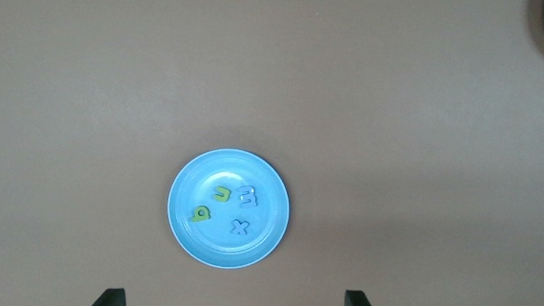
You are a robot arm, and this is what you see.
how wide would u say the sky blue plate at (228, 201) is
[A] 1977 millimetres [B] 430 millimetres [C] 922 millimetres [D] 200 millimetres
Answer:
[D] 200 millimetres
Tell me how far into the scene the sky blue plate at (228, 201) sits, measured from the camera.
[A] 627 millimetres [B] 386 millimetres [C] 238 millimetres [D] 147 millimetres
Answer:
[A] 627 millimetres
